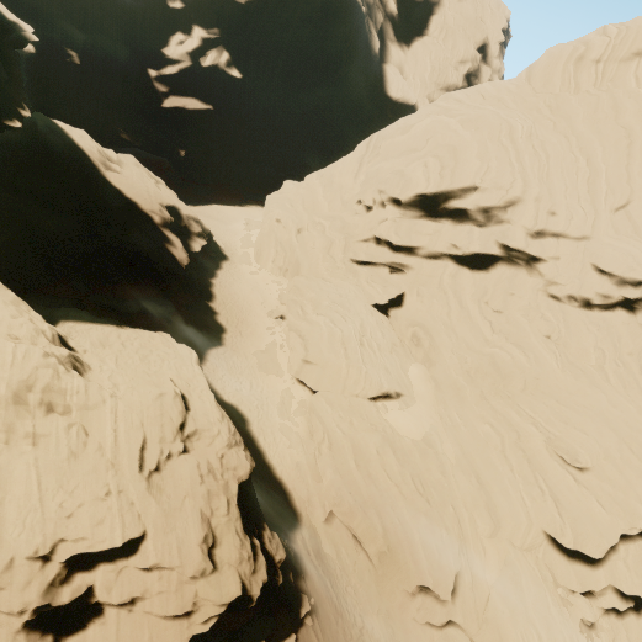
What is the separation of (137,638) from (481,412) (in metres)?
25.3

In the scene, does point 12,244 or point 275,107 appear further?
point 275,107

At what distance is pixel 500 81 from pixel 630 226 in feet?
56.7

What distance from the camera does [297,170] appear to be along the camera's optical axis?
69854 mm

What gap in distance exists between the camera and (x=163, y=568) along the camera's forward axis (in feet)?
46.4

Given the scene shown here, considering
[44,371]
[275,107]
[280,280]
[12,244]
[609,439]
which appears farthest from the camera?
[275,107]

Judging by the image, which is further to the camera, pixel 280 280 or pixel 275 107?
pixel 275 107

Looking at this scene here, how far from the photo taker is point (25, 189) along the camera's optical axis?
88.2 ft

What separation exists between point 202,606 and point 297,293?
1007 inches

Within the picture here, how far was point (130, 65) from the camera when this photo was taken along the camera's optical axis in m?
50.2

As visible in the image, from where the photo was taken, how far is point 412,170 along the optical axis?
34.6m

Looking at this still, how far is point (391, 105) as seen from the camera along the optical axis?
8045 cm

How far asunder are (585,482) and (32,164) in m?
43.9

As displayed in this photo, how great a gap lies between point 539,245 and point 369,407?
61.5 ft

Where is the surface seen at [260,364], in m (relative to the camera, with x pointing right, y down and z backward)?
(-5.07, 3.56, -32.16)

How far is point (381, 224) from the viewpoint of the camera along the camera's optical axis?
3729 cm

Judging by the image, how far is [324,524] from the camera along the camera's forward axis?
83.6ft

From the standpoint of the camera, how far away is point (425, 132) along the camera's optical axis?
35.4m

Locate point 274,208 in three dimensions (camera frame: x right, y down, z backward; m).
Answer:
(-5.47, -12.74, -44.63)

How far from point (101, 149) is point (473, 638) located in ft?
146

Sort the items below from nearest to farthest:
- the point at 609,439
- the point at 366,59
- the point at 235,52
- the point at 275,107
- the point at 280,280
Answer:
1. the point at 609,439
2. the point at 280,280
3. the point at 235,52
4. the point at 275,107
5. the point at 366,59

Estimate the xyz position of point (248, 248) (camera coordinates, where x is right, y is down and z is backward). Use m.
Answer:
(-8.99, -8.83, -47.52)

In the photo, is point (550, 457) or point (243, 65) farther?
point (243, 65)
